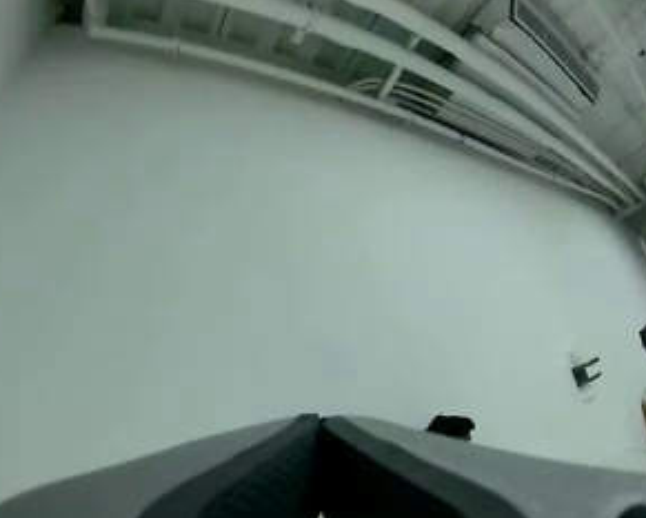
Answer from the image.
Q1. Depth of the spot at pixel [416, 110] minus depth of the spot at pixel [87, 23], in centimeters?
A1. 92 centimeters

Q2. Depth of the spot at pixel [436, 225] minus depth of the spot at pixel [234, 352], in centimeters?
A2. 69 centimeters

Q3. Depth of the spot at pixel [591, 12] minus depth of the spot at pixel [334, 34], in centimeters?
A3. 43 centimeters

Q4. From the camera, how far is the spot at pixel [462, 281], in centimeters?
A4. 132 centimeters

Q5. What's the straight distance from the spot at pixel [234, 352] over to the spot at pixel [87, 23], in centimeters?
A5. 136 centimeters

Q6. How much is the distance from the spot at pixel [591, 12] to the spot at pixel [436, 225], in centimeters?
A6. 218 centimeters

